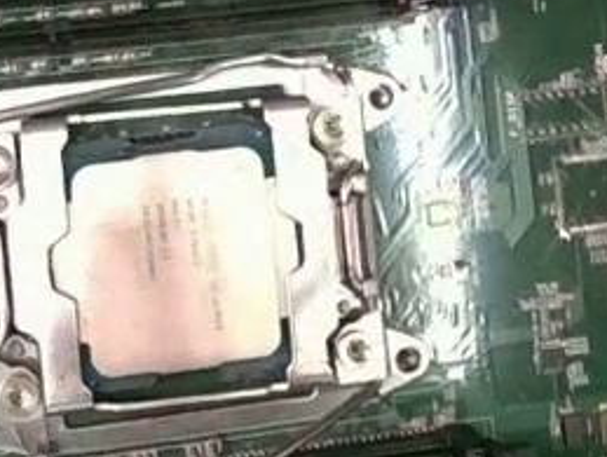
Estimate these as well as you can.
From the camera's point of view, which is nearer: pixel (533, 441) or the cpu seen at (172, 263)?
cpu seen at (172, 263)

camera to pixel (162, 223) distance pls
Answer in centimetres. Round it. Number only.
19

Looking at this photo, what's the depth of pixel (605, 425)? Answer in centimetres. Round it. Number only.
22

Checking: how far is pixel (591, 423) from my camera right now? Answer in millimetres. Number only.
221

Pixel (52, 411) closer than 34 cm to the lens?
Yep

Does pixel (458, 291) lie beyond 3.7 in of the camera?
Yep

